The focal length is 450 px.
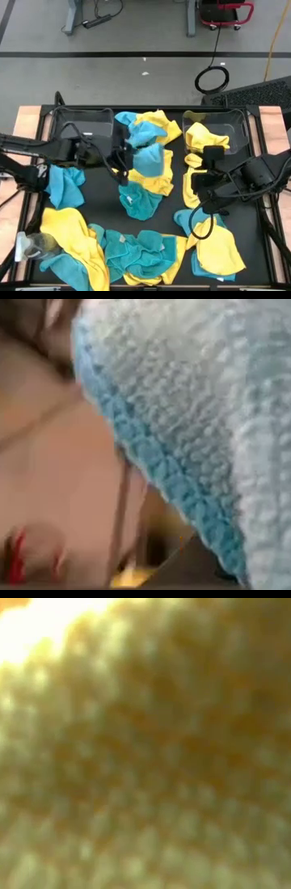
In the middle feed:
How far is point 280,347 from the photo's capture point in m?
0.06

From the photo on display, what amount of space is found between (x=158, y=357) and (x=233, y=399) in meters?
0.02

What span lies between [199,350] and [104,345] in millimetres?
18

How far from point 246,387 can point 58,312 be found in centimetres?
459.7

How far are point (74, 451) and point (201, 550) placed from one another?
9.479ft

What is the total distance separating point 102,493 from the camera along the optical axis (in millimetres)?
2442

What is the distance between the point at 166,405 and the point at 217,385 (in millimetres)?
10

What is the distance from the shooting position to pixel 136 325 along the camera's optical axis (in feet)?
0.24

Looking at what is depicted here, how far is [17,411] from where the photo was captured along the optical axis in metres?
4.21

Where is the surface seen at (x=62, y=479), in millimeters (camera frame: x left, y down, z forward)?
(487, 208, 2864)

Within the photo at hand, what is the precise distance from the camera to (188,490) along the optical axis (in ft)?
0.24

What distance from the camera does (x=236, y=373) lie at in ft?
0.20

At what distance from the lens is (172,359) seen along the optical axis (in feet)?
0.23

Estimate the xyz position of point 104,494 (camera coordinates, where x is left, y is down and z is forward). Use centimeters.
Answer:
(19.7, 25.7, 241.1)

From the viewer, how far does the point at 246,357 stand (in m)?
0.06

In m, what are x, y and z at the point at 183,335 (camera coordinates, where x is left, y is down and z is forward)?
(-0.006, -0.017, 0.067)

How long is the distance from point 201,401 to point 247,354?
0.035 ft

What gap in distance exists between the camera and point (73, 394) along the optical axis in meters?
3.42
